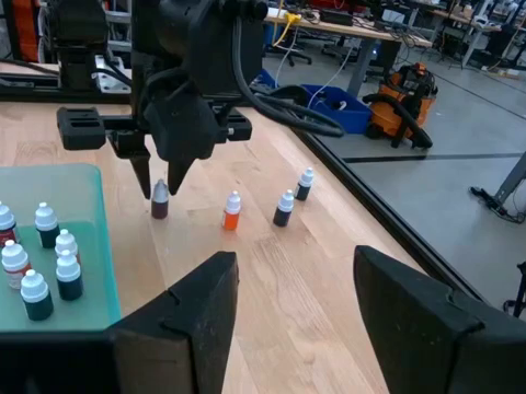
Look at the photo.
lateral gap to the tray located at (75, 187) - 8.0 in to the left
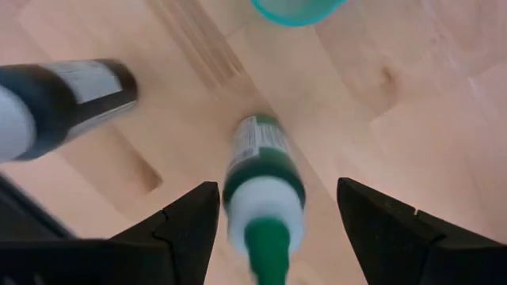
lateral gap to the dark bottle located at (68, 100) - 3.5 in to the left
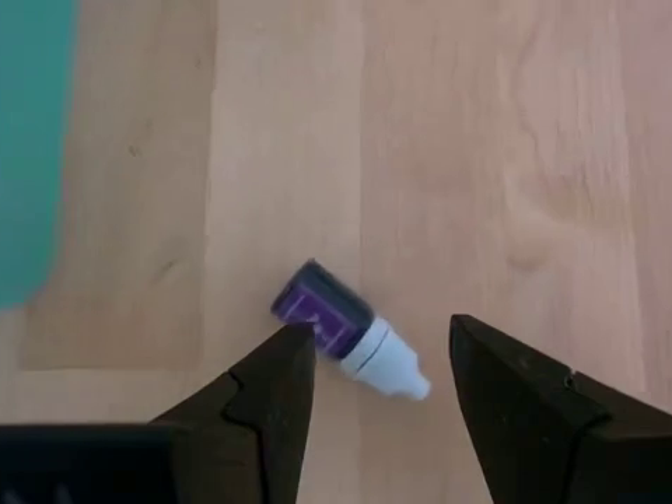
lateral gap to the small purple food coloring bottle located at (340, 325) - 0.4 in to the left
